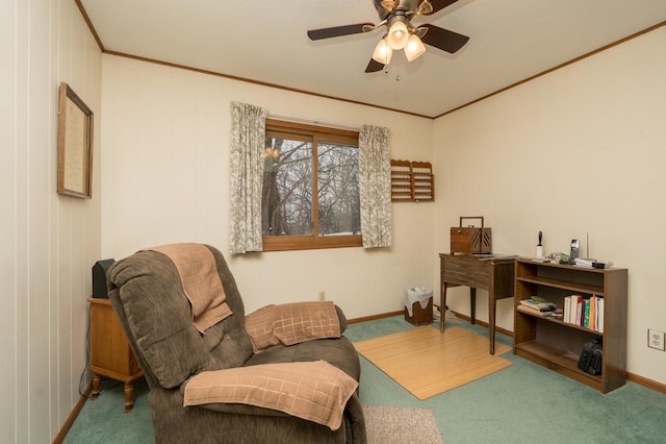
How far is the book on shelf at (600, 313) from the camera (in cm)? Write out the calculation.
Edge pixels: (600, 298), (599, 332)
Physical size ≈ 23.8 cm
Size in the image = √((600 - 599)² + (332 - 298)²) = 34 px
Focal length ≈ 300 px
Depth = focal length × physical size / size in the image = 300 × 23.8 / 34 = 210.0 cm
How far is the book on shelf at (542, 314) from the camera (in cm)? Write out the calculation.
Edge pixels: (518, 309), (563, 314)
Physical size ≈ 36.3 cm
Size in the image = √((563 - 518)² + (314 - 309)²) = 45 px
Depth = focal length × physical size / size in the image = 300 × 36.3 / 45 = 242.0 cm
